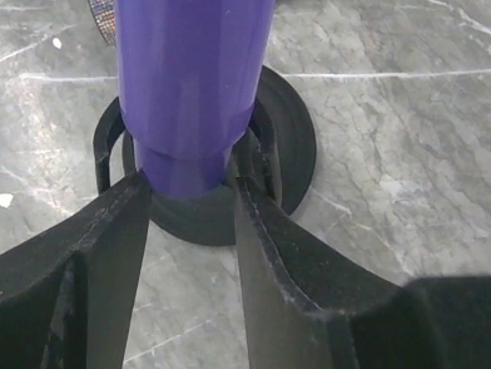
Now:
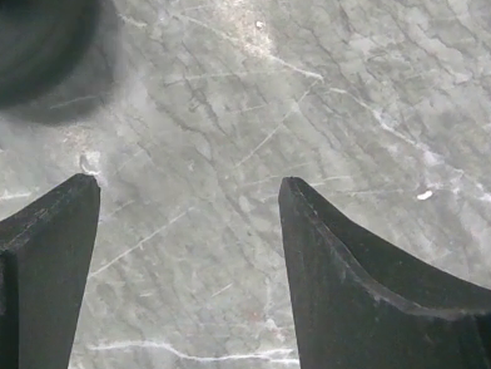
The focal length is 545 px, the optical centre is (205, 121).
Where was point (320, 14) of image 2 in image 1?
[355, 151]
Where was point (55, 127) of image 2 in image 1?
hidden
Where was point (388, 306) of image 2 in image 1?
on the gripper
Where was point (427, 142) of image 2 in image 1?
hidden
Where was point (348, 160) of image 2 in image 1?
hidden
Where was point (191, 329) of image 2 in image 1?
out of view
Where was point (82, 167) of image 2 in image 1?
hidden
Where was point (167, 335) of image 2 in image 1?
out of view
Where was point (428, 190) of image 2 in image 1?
hidden
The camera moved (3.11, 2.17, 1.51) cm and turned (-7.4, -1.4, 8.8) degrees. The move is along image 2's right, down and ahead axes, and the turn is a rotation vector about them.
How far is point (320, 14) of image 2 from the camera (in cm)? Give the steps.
In image 1: (355, 151)
Lens distortion: small
With the camera's turn undone = (355, 151) rotated by (7.4, 1.4, -8.8) degrees = (367, 56)
Shift in x = 367 − 320 = 47 px
Pixels from centre = 367 − 205 = 162 px
Depth = (focal length × move right − pixels from centre × move ahead) / shift = (545 × 3.11 − 162 × 1.51) / 47 = (1694.95 − 244.62) / 47 = 1450.33 / 47 = 30.9 cm
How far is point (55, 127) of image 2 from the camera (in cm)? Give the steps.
In image 1: hidden, so can't triangulate
Depth ≈ 32.1 cm
